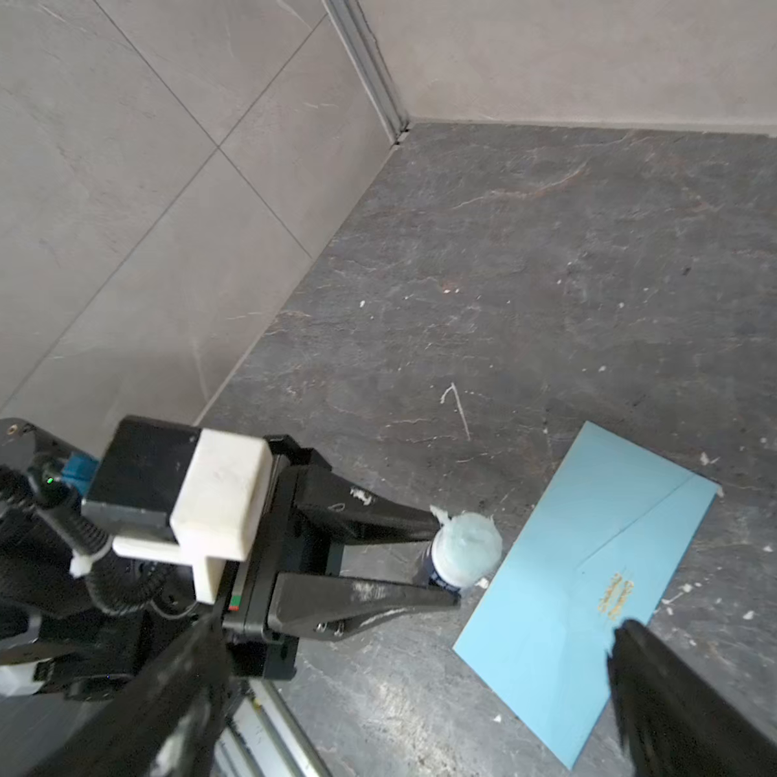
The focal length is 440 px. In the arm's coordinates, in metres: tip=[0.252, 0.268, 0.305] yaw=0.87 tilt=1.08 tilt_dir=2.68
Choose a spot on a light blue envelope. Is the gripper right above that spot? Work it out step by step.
Light blue envelope: pixel (605, 538)
Where the gripper would land: (582, 667)
Offset right in the image ≈ 0.035 m
Offset up in the image ≈ 0.083 m
Image right, in the arm's axes = (cos(yaw), sin(yaw)) = (cos(0.87), sin(0.87)) = (0.645, 0.764)
Image up, in the arm's axes = (-sin(yaw), cos(yaw)) = (-0.764, 0.645)
Move = offset right × image right + offset up × image up = 0.035 × (0.645, 0.764) + 0.083 × (-0.764, 0.645) = (-0.041, 0.080) m
Goal = tip + move = (0.252, 0.268) + (-0.041, 0.080) = (0.211, 0.348) m
Length of the move = √((-0.041)² + 0.080²) = 0.090 m
Lined up (within 0.02 m)? 0.090 ≥ 0.02, so no
